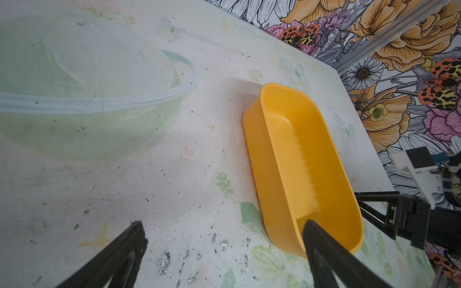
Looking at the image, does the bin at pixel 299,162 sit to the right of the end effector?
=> yes
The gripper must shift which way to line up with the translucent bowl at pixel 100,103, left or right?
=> That's left.
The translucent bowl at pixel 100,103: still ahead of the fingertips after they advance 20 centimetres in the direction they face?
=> no
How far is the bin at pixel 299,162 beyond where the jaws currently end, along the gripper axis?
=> Looks like 21.2 centimetres.
